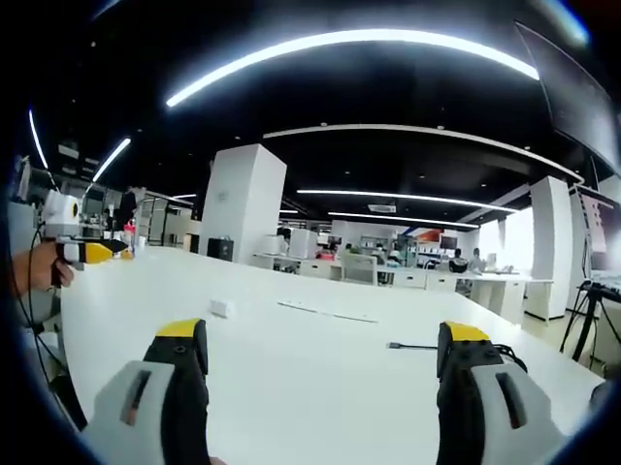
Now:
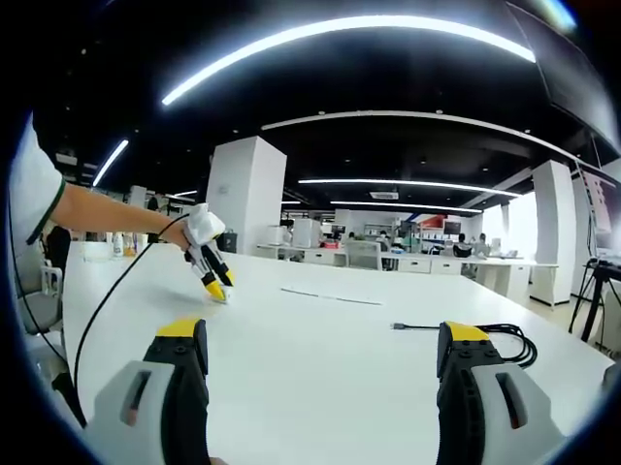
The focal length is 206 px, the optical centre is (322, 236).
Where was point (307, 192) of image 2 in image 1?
[305, 202]
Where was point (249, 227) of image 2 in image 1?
[246, 235]
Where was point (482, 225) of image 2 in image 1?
[479, 240]
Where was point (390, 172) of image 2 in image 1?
[389, 186]
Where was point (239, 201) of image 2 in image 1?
[237, 208]
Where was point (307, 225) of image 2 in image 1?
[303, 235]
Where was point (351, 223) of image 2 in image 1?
[348, 234]
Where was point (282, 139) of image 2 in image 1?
[284, 148]
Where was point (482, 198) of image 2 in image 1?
[479, 213]
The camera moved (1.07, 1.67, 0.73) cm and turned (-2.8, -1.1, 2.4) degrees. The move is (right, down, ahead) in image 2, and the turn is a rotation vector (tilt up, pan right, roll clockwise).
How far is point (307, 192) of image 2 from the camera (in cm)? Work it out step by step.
Same point in image 1: (305, 202)
Lens distortion: small
Corrected for the turn = (305, 202) rotated by (2.8, 1.1, -2.4) degrees = (307, 192)
Shift in x = 307 - 307 = 0 px, too small to triangulate
Depth by eye ≈ 527.3 cm
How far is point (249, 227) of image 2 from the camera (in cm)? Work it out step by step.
Same point in image 1: (246, 235)
Lens distortion: small
Corrected for the turn = (246, 235) rotated by (2.8, 1.1, -2.4) degrees = (250, 228)
Shift in x = 250 - 249 = 1 px, too small to triangulate
Depth by eye ≈ 312.8 cm
